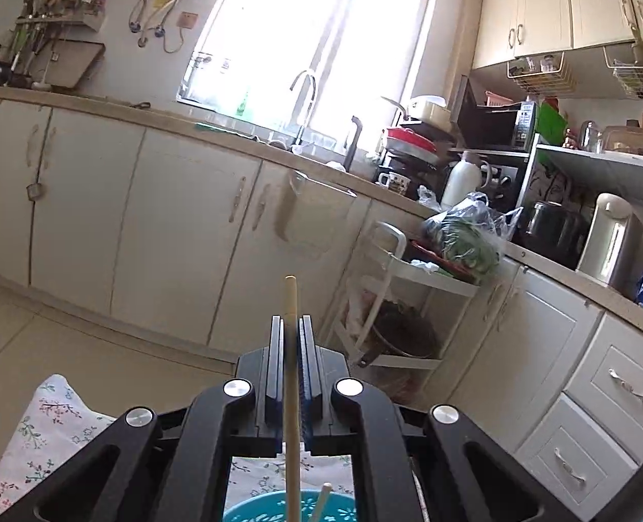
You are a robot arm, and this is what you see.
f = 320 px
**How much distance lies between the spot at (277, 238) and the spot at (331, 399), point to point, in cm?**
90.4

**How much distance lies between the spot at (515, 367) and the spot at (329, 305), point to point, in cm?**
65.4

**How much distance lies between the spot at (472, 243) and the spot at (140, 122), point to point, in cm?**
102.3

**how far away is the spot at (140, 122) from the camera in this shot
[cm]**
74.4

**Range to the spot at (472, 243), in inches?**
32.4

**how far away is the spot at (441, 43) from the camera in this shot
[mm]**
1405

